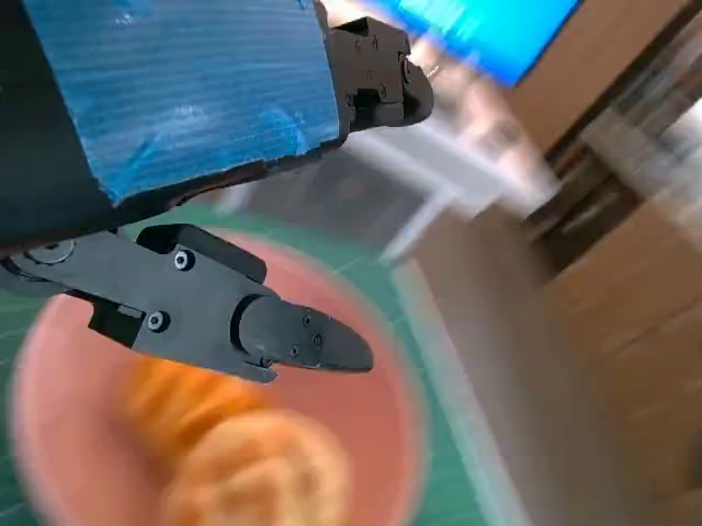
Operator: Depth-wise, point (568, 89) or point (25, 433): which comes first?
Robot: point (25, 433)
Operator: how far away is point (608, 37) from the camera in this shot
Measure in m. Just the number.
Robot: 2.960
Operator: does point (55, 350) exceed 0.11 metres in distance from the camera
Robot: yes
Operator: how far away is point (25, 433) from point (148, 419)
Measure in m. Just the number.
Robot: 0.072
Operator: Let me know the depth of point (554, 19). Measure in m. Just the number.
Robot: 0.996
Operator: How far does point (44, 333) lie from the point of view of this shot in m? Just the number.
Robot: 0.171
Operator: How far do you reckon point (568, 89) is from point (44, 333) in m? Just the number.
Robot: 3.694
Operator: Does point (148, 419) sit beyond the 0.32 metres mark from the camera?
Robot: no
